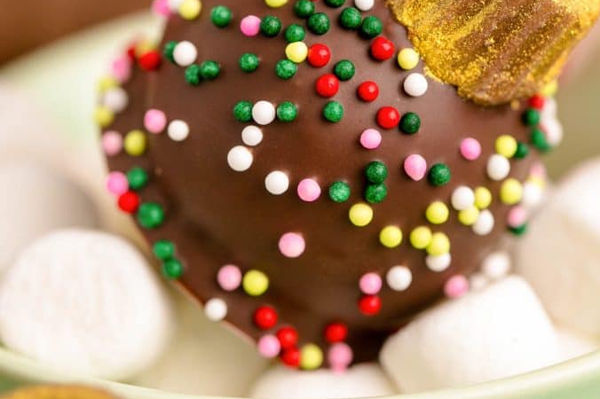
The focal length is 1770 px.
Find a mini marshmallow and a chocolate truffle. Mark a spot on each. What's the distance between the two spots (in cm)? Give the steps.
Mini marshmallow: pixel (473, 339), depth ≈ 16.5 cm
Chocolate truffle: pixel (344, 113), depth ≈ 16.4 cm
Gap across the image ≈ 2.4 cm
Depth gap = 16.5 - 16.4 = 0.1 cm
Straight-line distance = √(gap across the image² + depth gap²) = √(2.4² + 0.1²) = 2.4 cm
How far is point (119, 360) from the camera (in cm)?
16.8
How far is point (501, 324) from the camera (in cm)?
16.6
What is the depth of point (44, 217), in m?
0.18
